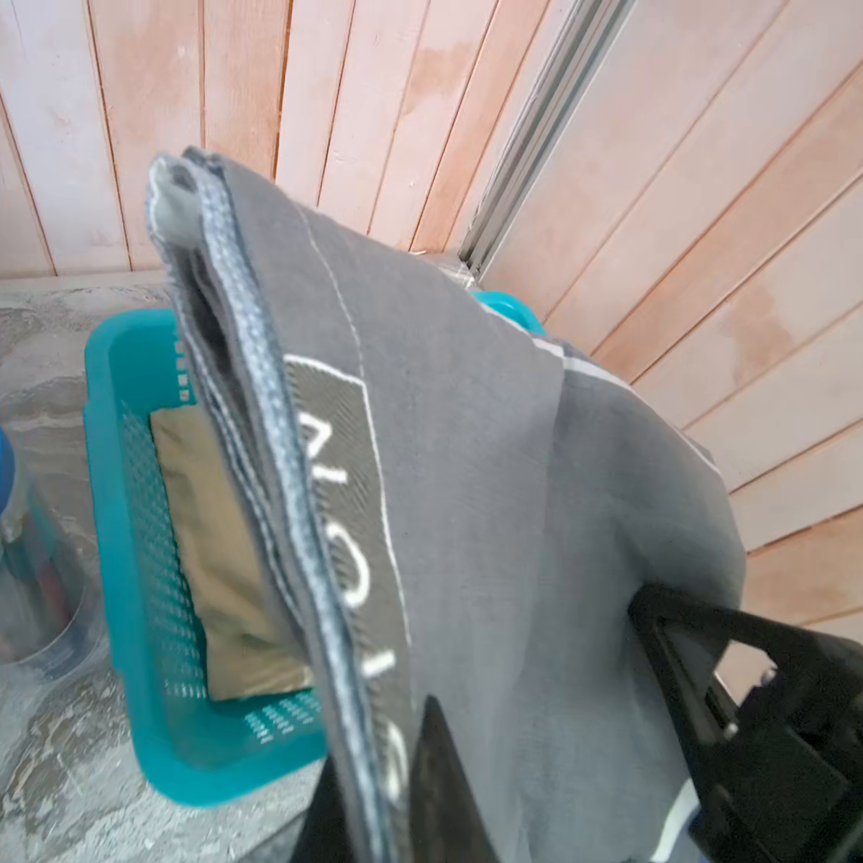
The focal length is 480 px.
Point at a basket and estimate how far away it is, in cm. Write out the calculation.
Location: (119, 480)
Endpoints: (84, 350), (251, 792)
Apparent size = sqrt((251 - 84)^2 + (792 - 350)^2) = 472 px
True size ≈ 23.7 cm
Distance = focal length * true size / apparent size = 480 * 23.7 / 472 = 24.1 cm
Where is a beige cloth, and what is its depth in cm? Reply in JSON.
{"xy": [227, 569], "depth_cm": 33.0}
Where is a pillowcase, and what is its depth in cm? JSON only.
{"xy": [497, 487], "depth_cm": 17.5}
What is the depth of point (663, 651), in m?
0.19
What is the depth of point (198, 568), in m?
0.33
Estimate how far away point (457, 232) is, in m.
0.61
